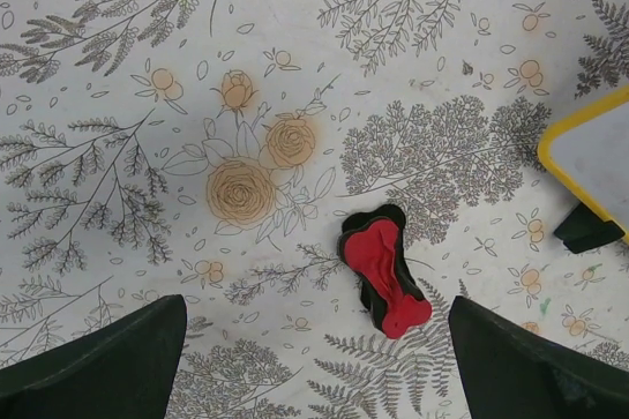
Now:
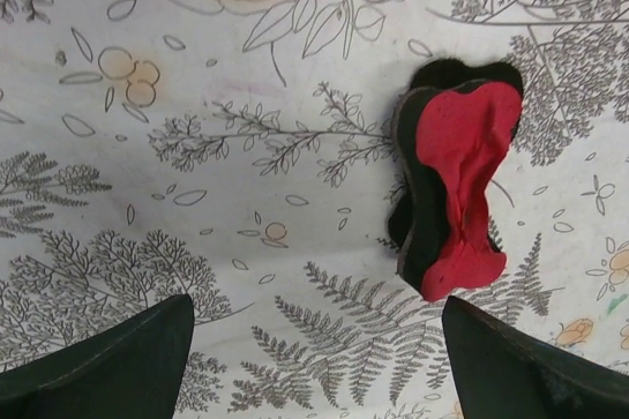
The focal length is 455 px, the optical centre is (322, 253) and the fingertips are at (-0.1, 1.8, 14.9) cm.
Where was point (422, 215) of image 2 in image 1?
[371, 292]
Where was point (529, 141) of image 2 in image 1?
[423, 233]
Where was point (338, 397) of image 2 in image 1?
[379, 417]
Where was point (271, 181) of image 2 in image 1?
[290, 297]
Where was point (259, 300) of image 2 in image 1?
[305, 364]
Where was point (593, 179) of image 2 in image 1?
[476, 239]
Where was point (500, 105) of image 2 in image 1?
[383, 231]
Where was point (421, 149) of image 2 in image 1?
[351, 264]
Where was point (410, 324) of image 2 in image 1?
[404, 356]
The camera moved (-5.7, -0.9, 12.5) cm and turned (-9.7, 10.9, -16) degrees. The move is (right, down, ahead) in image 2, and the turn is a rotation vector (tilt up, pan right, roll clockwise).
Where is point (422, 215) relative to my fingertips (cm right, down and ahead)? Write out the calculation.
Match in image 1: (371, 292)
Lens distortion: small
Without the rotation = (371, 292) rotated by (9.7, -10.9, 16) degrees = (283, 215)
Parallax in x = 283 - 422 = -139 px
Pixels from centre = 283 - 322 = -39 px
Depth = (focal length * move right - pixels from centre * move ahead) / parallax = (455 * (-5.7) - (-39) * 12.5) / (-139) = (-2593.5 - (-487.5)) / (-139) = -2106 / (-139) = 15.2 cm
Right of the camera = (x - centre x) * depth / focal length = (422 - 322) * 15.2 / 455 = 3.3 cm
Down from the camera = (y - centre y) * depth / focal length = (215 - 253) * 15.2 / 455 = -1.3 cm
Offset = (right, down, depth) - fingertips = (3.3, -1.3, 15.2) - (-0.1, 1.8, 14.9) = (3.4, -3.1, 0.3) cm
Between the fingers? no
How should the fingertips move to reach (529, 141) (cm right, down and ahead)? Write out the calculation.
Match in image 1: (423, 233)
Lens distortion: small
Without the rotation = (423, 233) rotated by (9.7, -10.9, 16) degrees = (349, 173)
Parallax in x = 349 - 529 = -180 px
Pixels from centre = 349 - 322 = 27 px
Depth = (focal length * move right - pixels from centre * move ahead) / parallax = (455 * (-5.7) - 27 * 12.5) / (-180) = (-2593.5 - 337.5) / (-180) = -2931 / (-180) = 16.3 cm
Right of the camera = (x - centre x) * depth / focal length = (529 - 322) * 16.3 / 455 = 7.4 cm
Down from the camera = (y - centre y) * depth / focal length = (141 - 253) * 16.3 / 455 = -4.0 cm
Offset = (right, down, depth) - fingertips = (7.4, -4.0, 16.3) - (-0.1, 1.8, 14.9) = (7.5, -5.8, 1.4) cm
Between the fingers? no
